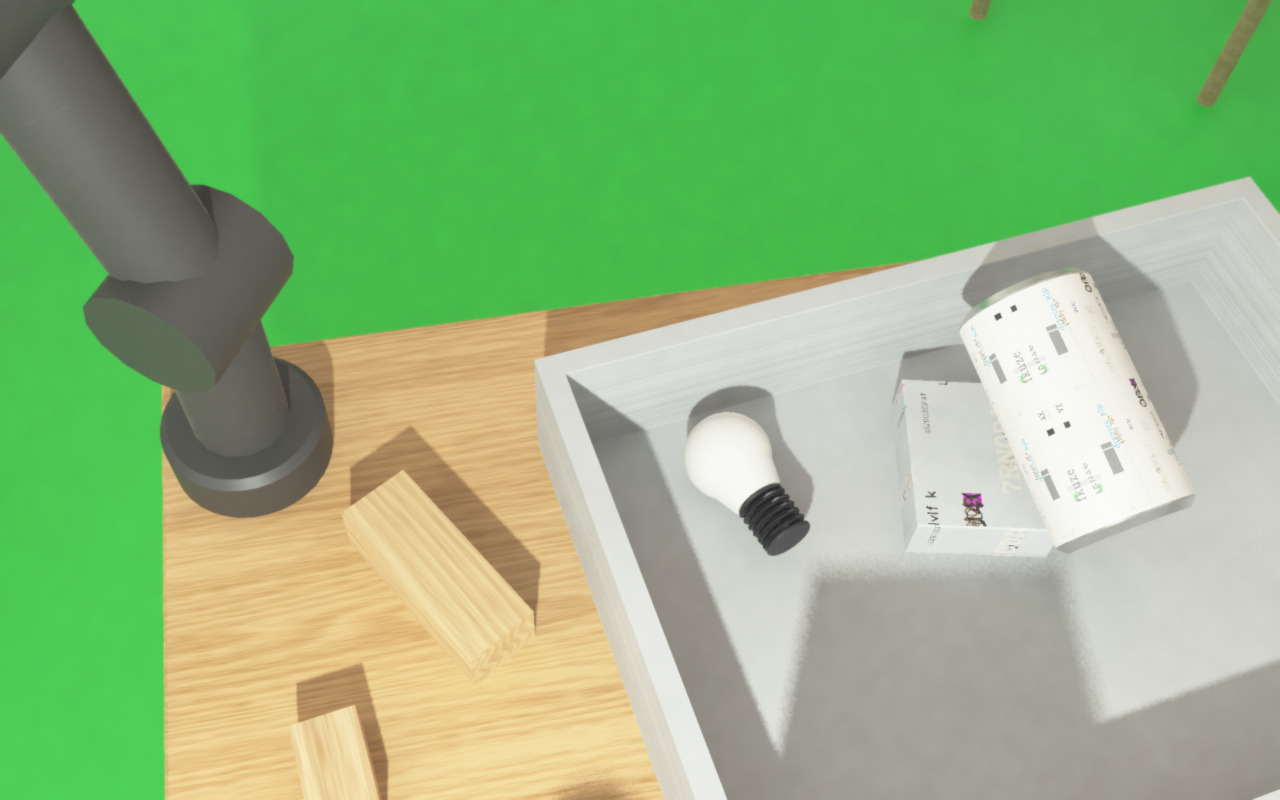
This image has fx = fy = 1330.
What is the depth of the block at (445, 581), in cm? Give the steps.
Actual size ~ 10.3 cm
Edges: (369, 493), (510, 656)
Size in the image = sqrt((510 - 369)**2 + (656 - 493)**2) = 216 px
Distance = focal length * actual size / size in the image = 1330 * 10.3 / 216 = 63.4 cm
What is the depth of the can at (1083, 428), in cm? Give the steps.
Actual size ~ 12.2 cm
Edges: (1019, 283), (1130, 532)
Size in the image = sqrt((1130 - 1019)**2 + (532 - 283)**2) = 273 px
Distance = focal length * actual size / size in the image = 1330 * 12.2 / 273 = 59.4 cm
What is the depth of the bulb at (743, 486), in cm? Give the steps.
Actual size ~ 7.5 cm
Edges: (708, 417), (777, 554)
Size in the image = sqrt((777 - 708)**2 + (554 - 417)**2) = 153 px
Distance = focal length * actual size / size in the image = 1330 * 7.5 / 153 = 65.2 cm
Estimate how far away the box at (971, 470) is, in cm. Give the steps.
Actual size ~ 8.9 cm
Edges: (963, 382), (980, 554)
Size in the image = sqrt((980 - 963)**2 + (554 - 382)**2) = 173 px
Distance = focal length * actual size / size in the image = 1330 * 8.9 / 173 = 68.4 cm
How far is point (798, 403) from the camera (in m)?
0.71
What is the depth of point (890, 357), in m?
0.72
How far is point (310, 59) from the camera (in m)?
2.03
